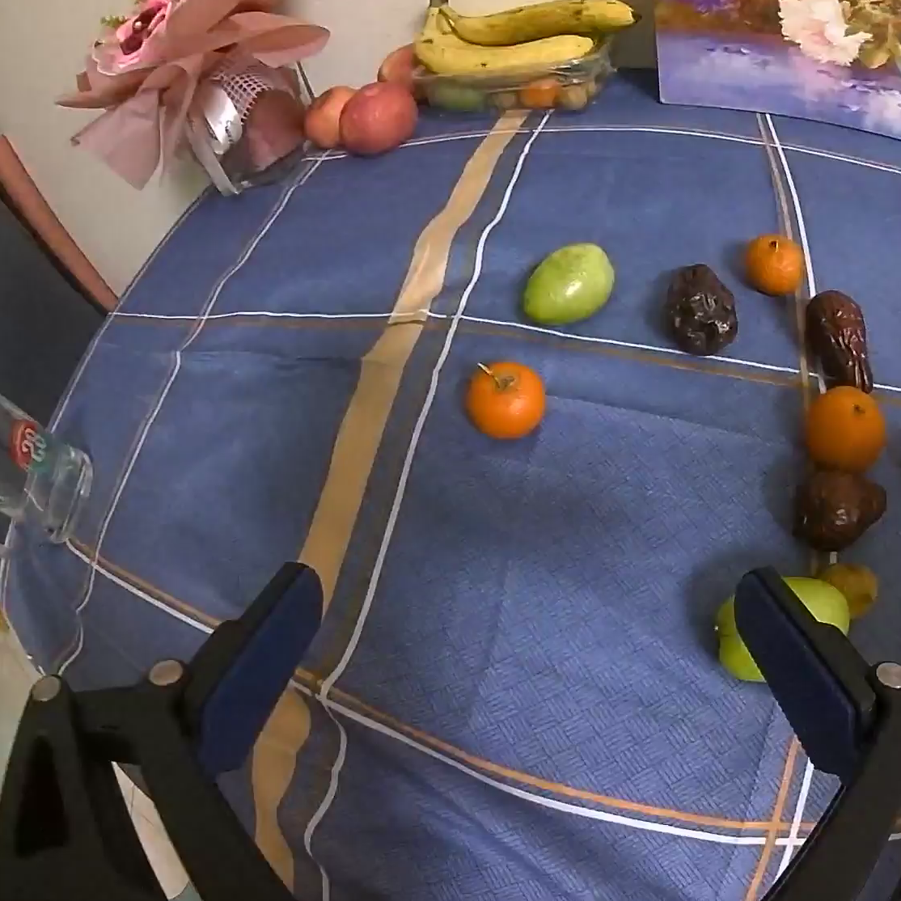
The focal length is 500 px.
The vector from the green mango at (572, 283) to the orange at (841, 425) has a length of 144 millimeters.
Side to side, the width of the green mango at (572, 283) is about 51 millimeters.
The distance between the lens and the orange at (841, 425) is 176 millimeters.
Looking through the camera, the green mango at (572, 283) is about 240 millimeters away.
